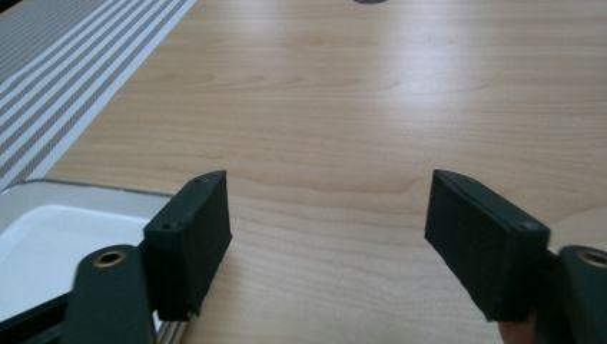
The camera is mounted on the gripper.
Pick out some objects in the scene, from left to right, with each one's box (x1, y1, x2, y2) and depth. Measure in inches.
1. striped cloth: [0, 0, 195, 189]; 13.7 in
2. white tray: [0, 181, 170, 321]; 7.7 in

